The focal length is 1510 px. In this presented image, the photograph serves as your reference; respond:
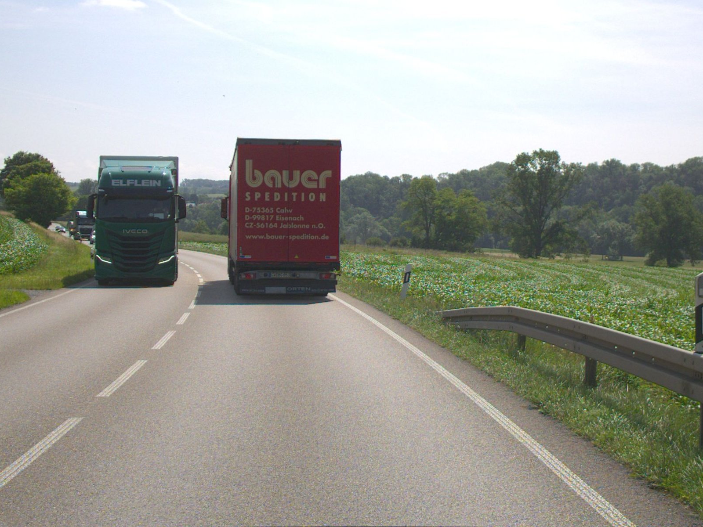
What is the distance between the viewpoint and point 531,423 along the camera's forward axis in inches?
489

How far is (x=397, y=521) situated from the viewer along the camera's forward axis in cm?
821

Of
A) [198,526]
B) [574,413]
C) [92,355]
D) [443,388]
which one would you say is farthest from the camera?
[92,355]

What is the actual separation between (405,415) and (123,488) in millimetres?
4228

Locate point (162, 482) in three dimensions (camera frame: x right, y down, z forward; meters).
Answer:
(-1.18, 1.36, 9.38)

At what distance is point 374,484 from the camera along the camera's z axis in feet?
30.3

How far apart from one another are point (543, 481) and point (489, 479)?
343 millimetres

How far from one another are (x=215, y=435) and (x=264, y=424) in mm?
791

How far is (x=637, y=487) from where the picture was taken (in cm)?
930

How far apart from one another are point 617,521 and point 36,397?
750 centimetres

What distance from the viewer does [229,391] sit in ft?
48.5

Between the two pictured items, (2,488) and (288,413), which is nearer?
(2,488)

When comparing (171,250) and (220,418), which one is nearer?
(220,418)

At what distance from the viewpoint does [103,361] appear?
18257 millimetres

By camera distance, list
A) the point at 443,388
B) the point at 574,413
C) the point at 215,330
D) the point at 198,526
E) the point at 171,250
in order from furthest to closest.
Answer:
the point at 171,250
the point at 215,330
the point at 443,388
the point at 574,413
the point at 198,526

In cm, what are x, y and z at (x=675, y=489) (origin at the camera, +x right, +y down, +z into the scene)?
(192, 133, 891)

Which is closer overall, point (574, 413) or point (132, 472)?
point (132, 472)

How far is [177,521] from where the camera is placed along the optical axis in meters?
8.08

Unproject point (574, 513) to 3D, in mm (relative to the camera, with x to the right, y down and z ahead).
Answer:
(1247, 1390, 8435)

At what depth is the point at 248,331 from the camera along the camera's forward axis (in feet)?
79.3

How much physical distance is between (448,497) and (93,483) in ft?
7.20

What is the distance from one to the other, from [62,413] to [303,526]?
5432 millimetres

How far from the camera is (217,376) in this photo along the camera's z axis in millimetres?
16444
